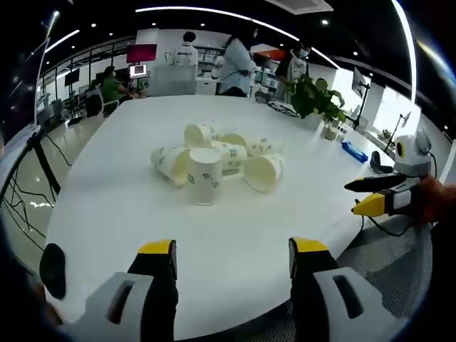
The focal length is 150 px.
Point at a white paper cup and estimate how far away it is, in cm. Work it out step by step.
Pixel: (233, 154)
Opposite edges: (229, 143), (229, 169)
Span in the image = 169 - 143 = 26 px
True span ≈ 5.4 cm
Depth = focal length * true span / span in the image = 150 * 5.4 / 26 = 31.2 cm
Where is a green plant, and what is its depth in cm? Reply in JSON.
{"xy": [311, 99], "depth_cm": 64.2}
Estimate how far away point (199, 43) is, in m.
3.318
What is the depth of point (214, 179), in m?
0.235
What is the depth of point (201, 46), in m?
3.419
